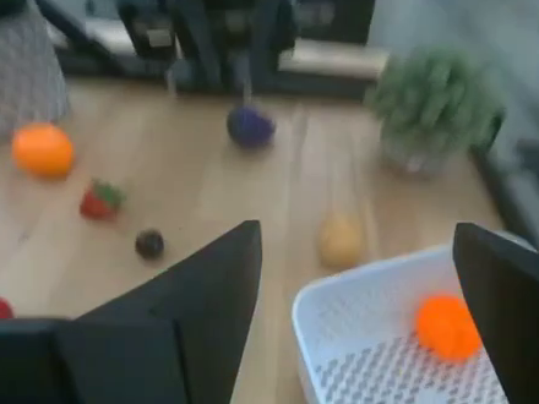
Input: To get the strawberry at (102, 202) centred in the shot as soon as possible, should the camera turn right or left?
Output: left
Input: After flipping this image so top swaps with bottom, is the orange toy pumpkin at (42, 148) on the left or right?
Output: left
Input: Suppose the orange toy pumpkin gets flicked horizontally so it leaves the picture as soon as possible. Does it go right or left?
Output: left
